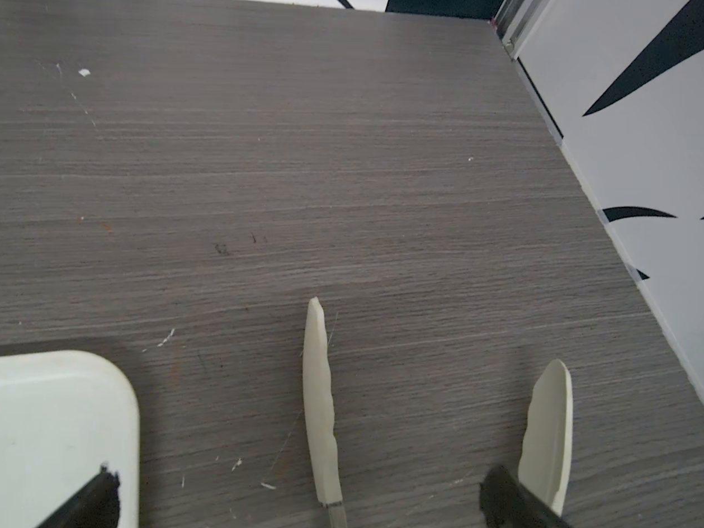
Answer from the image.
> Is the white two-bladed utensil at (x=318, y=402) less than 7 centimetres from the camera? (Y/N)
N
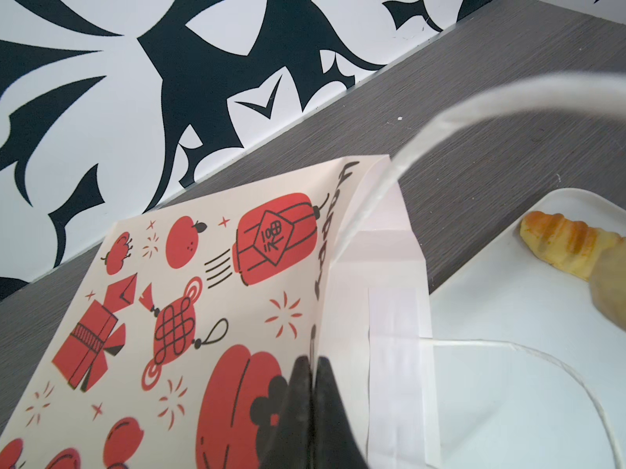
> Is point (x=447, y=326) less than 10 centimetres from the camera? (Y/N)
N
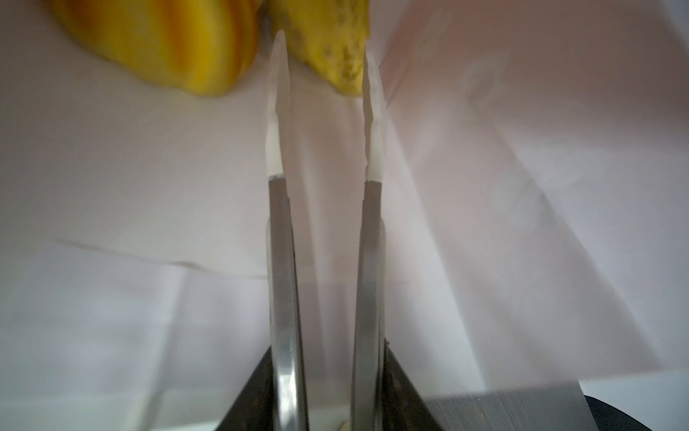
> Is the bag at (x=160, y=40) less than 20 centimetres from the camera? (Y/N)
Y
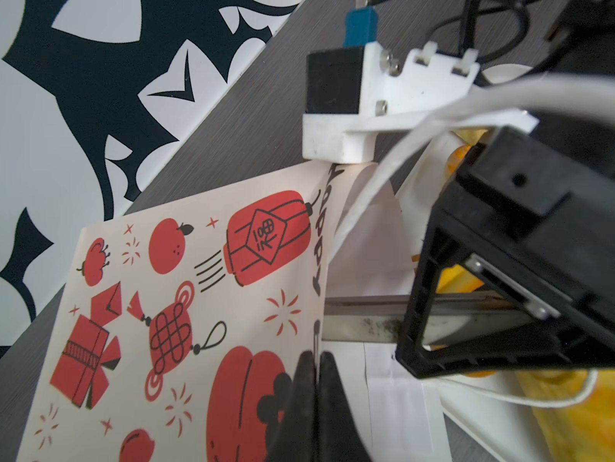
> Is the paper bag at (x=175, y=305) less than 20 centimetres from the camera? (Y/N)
Y
